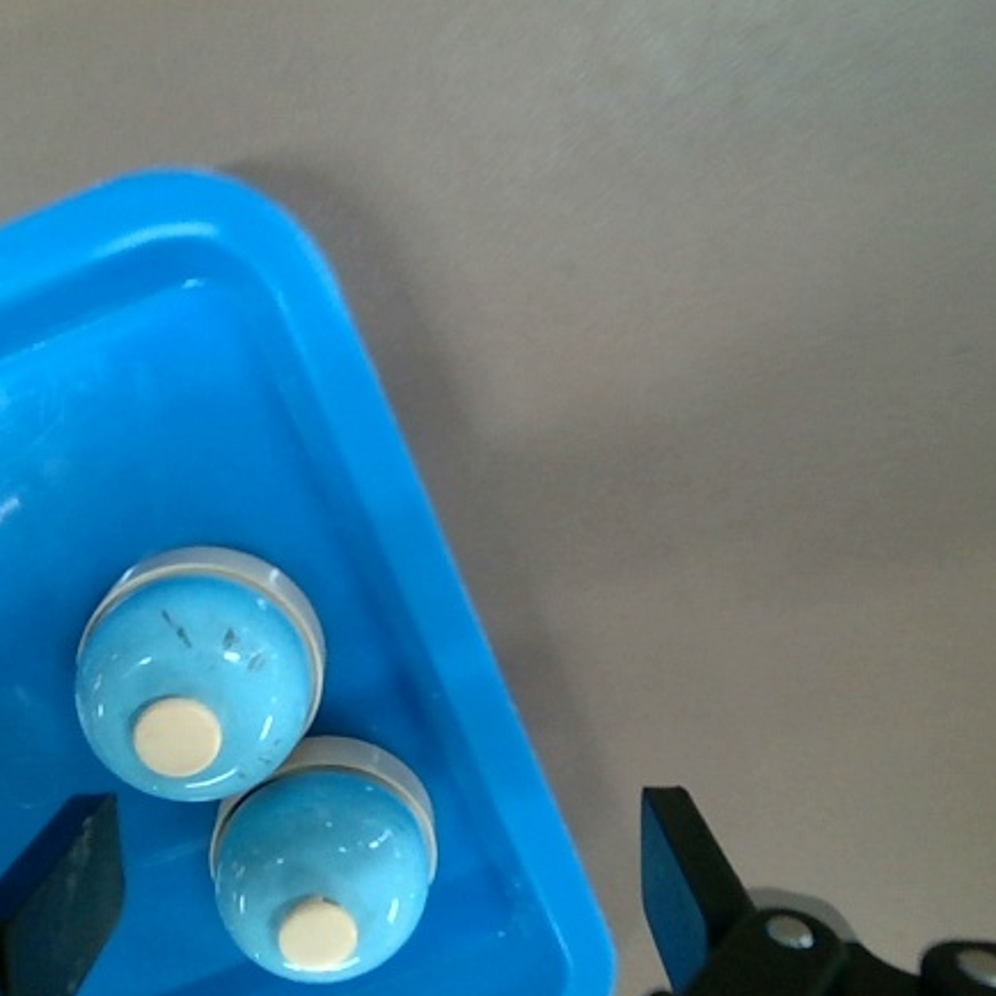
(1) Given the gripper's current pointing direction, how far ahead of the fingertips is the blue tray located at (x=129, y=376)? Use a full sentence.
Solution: Only counting the approach direction, the blue tray is forward of the fingertip plane by 2.7 inches.
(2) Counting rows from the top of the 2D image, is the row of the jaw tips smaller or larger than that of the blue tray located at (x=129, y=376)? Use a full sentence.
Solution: The row number is larger for the jaw tips.
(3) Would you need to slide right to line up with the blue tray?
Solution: No
